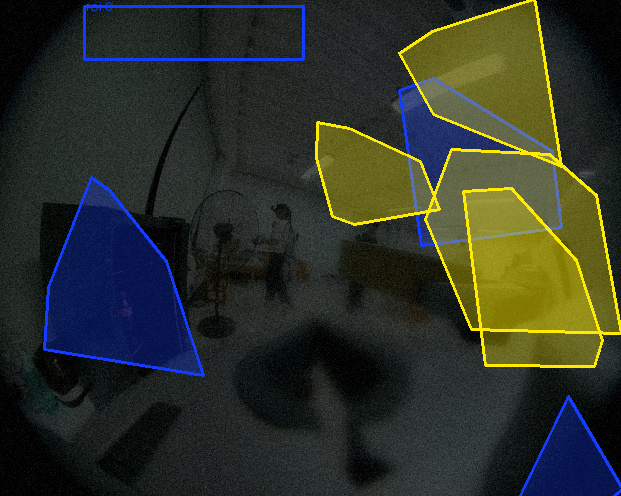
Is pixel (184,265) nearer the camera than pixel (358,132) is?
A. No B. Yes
B.
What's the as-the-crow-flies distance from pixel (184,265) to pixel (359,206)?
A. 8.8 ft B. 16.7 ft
B.
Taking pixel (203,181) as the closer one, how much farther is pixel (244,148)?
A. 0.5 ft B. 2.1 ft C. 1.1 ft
B.
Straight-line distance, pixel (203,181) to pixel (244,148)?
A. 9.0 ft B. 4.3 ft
B.
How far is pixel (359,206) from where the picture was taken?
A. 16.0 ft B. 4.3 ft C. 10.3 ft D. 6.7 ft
A.
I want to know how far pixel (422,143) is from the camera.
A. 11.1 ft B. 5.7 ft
B.
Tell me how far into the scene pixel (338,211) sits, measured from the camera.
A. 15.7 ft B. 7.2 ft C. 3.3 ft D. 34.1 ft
A.
